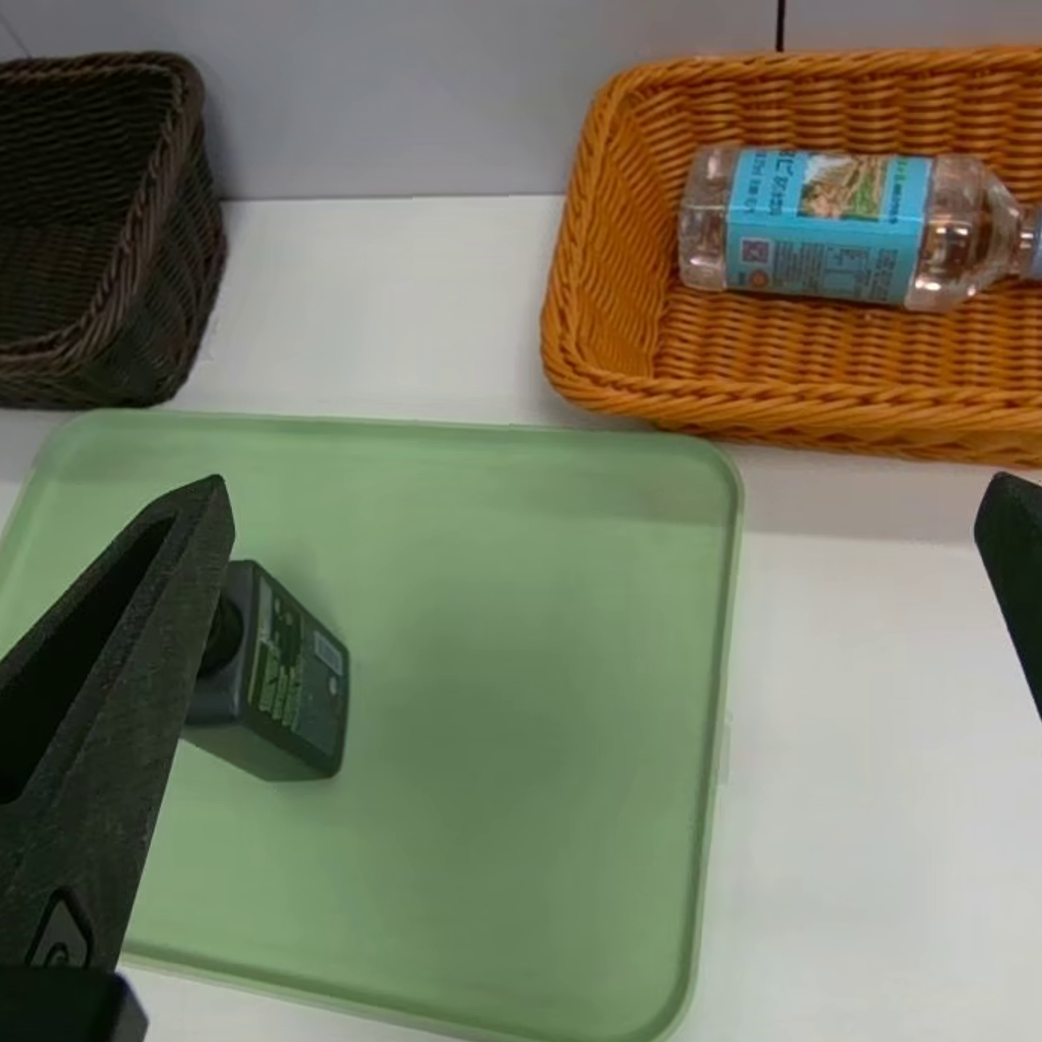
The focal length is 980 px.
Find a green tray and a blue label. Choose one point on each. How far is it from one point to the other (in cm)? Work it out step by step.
Green tray: at (452, 890), depth ≈ 40.2 cm
Blue label: at (827, 208), depth ≈ 43.2 cm
Difference in the image plane ≈ 33.5 cm
Depth difference = 43.2 - 40.2 = 3.0 cm
Distance = sqrt(difference in the image plane^2 + depth difference^2) = sqrt(33.5^2 + 3.0^2) = 33.6 cm
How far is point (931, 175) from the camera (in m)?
0.426
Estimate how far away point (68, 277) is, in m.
0.599
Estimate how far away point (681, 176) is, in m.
0.496
